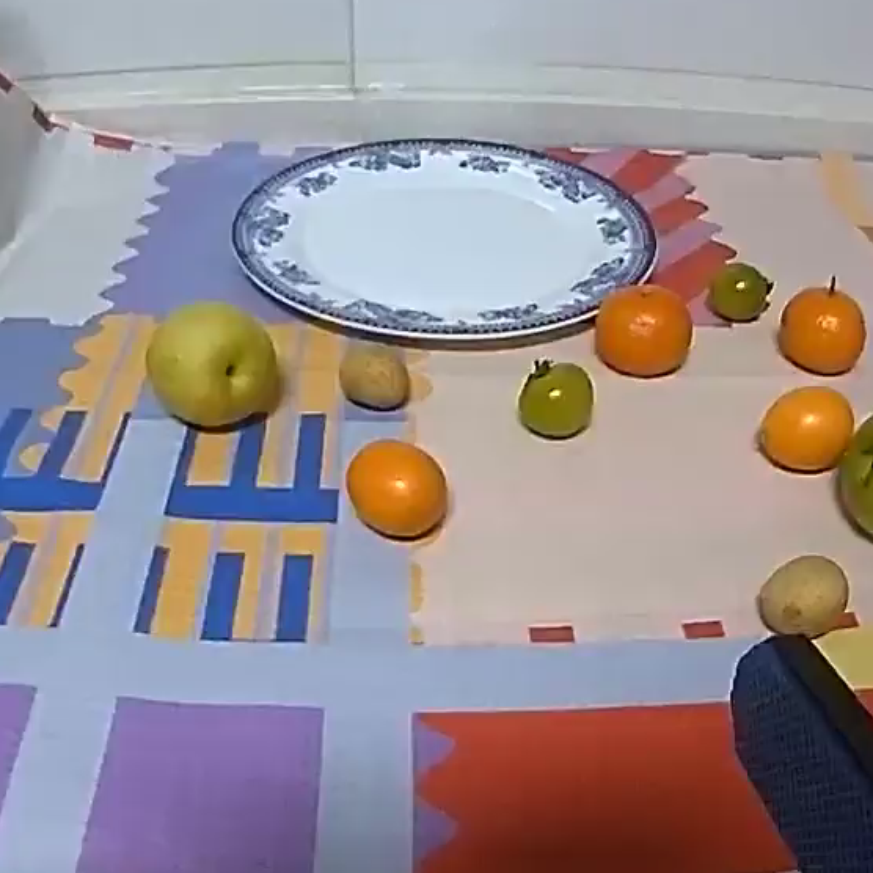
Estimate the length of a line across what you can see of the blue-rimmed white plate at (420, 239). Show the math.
Actual size ≈ 21.2 cm
Opposite edges: (233, 234), (653, 245)
Apparent size = √((653 − 233)² + (245 − 234)²) = 420 px
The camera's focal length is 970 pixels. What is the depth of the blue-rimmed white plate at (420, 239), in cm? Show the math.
Distance from the camera = focal length × actual size ÷ apparent size = 970 × 21.2 ÷ 420 = 49.0 cm
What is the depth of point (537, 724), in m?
0.255
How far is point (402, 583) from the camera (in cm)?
30.3
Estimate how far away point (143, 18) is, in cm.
56.0
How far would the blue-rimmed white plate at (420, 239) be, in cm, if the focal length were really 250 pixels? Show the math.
Distance from the camera = focal length × actual size ÷ apparent size = 250 × 21.2 ÷ 420 = 12.6 cm
